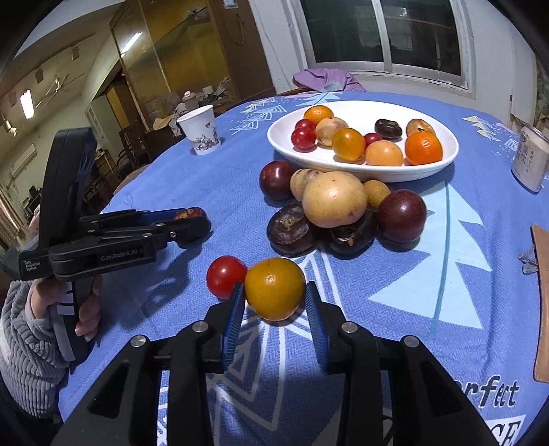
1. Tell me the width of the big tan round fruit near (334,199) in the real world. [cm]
About 4.2 cm.
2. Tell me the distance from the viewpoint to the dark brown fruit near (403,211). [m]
It's about 0.122 m away.
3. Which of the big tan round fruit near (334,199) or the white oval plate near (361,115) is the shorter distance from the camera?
The big tan round fruit is the nearer one.
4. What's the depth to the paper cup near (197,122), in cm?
31.3 cm.
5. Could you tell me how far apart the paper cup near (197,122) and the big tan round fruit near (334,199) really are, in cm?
30.8 cm or so.
